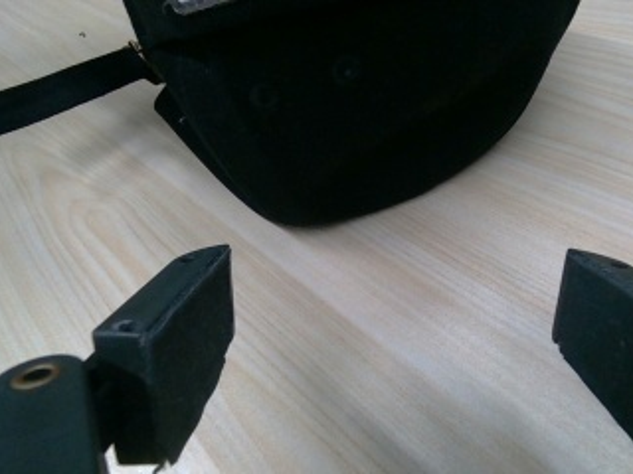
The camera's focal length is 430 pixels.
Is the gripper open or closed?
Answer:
The gripper is open.
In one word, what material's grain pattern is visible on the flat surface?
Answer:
Wood
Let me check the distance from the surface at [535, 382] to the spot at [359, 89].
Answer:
~4.0 in
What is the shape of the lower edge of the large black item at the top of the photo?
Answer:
The lower edge of the black item is curved.
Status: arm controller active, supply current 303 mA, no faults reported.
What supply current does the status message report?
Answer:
The reported supply current is 303 mA.
